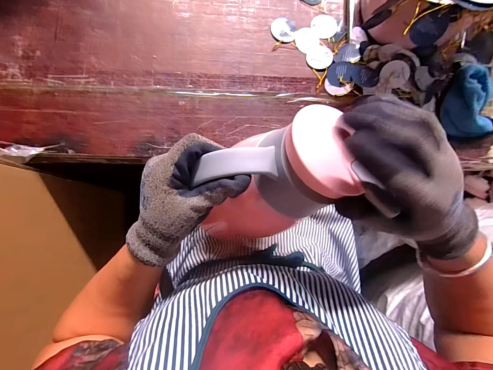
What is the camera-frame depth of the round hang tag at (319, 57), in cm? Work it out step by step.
Opposite edges: (305, 57), (333, 57)
True size parallel to the image plane ≈ 5.6 cm
Apparent size = 333 − 305 = 28 px
Focal length ≈ 250 px
Depth = focal length × true size ÷ apparent size = 250 × 5.6 ÷ 28 = 50.0 cm
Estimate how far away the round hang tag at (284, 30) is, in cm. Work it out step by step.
Opposite edges: (282, 17), (282, 42)
True size parallel to the image plane ≈ 5.1 cm
Apparent size = 42 − 17 = 25 px
Depth = focal length × true size ÷ apparent size = 250 × 5.1 ÷ 25 = 51.0 cm
